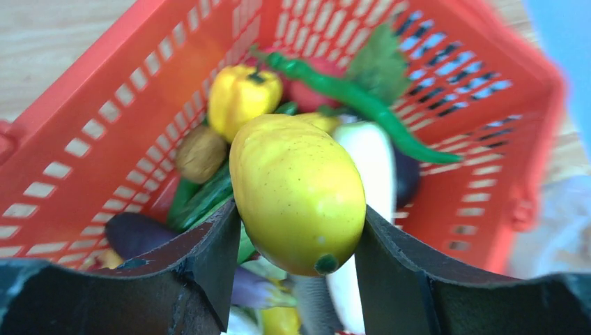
At which pixel can you see the red basket, and how far away, in centimetres? If it isn't there, say 'NOT_FOUND'.
=> (104,105), 20.0 cm
Compared with the spot at pixel (103,77), is the spot at pixel (97,35) farther from the camera?
=> yes
So how far away from us is the spot at pixel (565,128) in this picture?
=> 60.5 cm
